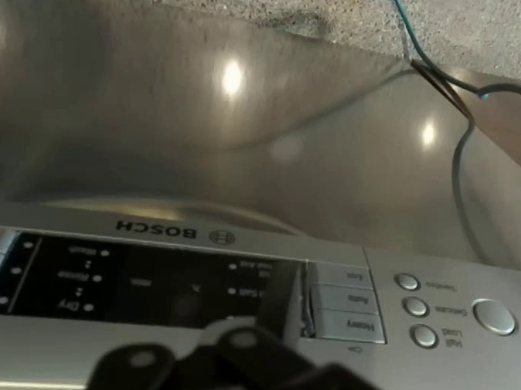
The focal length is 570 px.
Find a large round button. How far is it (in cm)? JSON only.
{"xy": [492, 313], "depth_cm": 26.8}
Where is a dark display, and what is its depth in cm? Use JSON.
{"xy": [69, 277], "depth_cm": 21.7}
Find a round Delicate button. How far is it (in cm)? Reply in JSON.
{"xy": [406, 281], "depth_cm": 27.0}
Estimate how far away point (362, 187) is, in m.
0.406
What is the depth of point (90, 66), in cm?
50.3
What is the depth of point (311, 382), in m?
0.093
